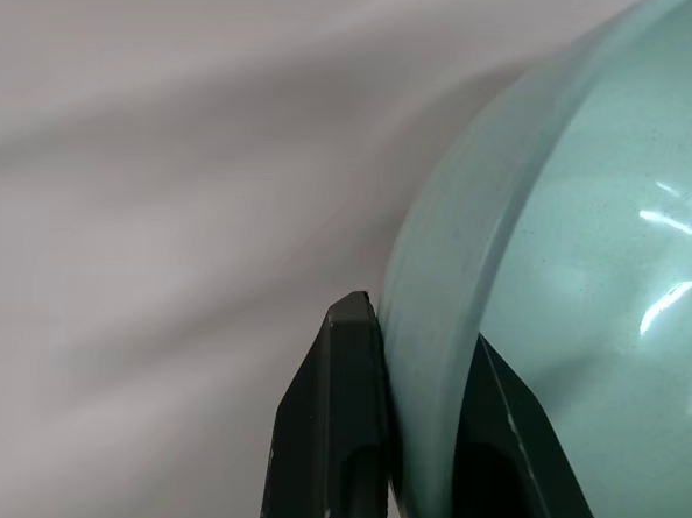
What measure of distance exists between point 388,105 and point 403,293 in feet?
0.247

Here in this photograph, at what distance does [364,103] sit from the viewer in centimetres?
12.5

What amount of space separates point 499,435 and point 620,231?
0.295 ft

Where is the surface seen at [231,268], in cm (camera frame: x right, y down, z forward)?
(-2.9, 0.2, 11.5)

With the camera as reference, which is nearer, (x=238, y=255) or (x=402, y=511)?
(x=402, y=511)

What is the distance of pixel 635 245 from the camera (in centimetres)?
12.7

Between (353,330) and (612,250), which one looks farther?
(612,250)

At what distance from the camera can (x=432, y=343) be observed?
0.062m

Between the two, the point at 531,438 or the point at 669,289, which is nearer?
the point at 531,438

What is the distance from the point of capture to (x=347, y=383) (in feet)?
0.212

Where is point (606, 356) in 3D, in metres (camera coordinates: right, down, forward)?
(0.074, 0.028, 0.130)

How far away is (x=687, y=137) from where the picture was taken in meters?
0.115

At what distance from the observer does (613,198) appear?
0.119m

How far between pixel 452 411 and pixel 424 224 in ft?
0.090

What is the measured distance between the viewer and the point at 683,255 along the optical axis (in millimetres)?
129

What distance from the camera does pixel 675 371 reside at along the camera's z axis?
13.3 centimetres

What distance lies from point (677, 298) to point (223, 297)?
12.8 cm

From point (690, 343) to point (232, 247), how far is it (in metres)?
0.133

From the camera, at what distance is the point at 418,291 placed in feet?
0.214

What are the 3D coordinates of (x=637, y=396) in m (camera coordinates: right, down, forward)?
(0.084, 0.040, 0.132)

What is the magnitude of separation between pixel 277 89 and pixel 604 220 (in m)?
0.093
